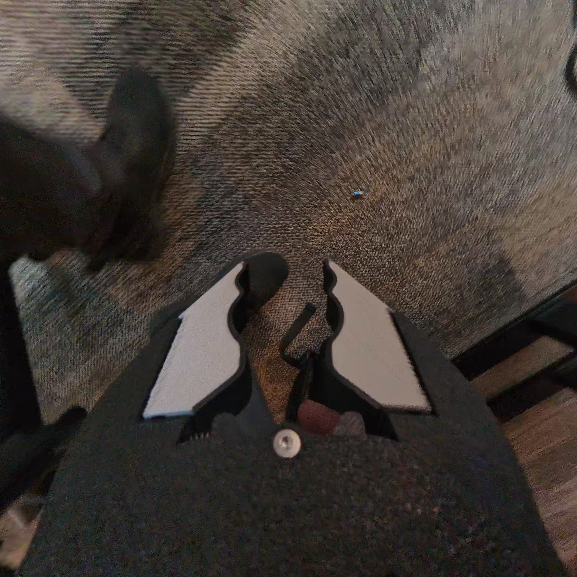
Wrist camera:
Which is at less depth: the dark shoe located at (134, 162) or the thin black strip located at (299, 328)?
The dark shoe is closer.
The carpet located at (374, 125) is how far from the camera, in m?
0.394 m from the camera.
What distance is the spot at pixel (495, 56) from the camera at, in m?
It's roughly 0.419 m from the lens.
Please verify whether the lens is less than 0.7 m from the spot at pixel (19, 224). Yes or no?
yes
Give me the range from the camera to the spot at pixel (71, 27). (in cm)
I'd estimate 38.3 cm.
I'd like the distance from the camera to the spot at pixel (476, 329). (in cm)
58.4 cm or so.
